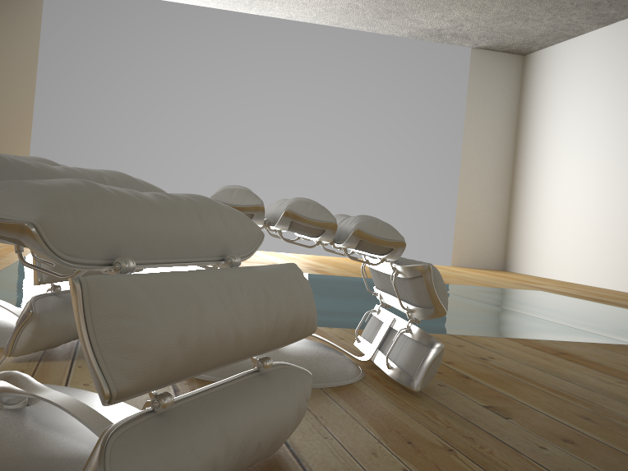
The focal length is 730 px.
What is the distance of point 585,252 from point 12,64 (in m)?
5.78

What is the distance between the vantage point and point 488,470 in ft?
3.90

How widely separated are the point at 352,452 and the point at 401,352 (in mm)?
560

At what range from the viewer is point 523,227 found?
8.08 m

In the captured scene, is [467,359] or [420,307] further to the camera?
[467,359]

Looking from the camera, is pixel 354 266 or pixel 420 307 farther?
pixel 354 266

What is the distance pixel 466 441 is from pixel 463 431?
2.7 inches

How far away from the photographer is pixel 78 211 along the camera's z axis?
0.77 meters

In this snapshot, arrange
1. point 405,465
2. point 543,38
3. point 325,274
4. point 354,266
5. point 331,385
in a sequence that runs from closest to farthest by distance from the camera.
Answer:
point 405,465 → point 331,385 → point 325,274 → point 354,266 → point 543,38

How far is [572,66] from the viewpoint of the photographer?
7.43 m

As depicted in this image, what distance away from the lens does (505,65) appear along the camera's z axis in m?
8.28

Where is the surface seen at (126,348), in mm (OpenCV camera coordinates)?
(-178, 107, 687)

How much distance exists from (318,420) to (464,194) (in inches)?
279

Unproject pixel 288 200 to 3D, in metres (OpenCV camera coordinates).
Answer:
(-0.06, -0.08, 1.70)

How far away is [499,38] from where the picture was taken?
302 inches

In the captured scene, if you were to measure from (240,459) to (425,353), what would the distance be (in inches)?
31.6

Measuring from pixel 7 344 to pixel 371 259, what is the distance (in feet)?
3.07

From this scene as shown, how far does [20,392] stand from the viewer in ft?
3.38

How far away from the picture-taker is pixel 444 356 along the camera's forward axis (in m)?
2.23

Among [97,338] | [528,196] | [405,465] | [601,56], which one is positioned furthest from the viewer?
[528,196]

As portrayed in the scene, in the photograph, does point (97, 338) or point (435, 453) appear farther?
point (435, 453)

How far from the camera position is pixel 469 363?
2147mm

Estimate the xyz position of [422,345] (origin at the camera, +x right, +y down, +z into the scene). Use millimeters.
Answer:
(247, 250, 1675)
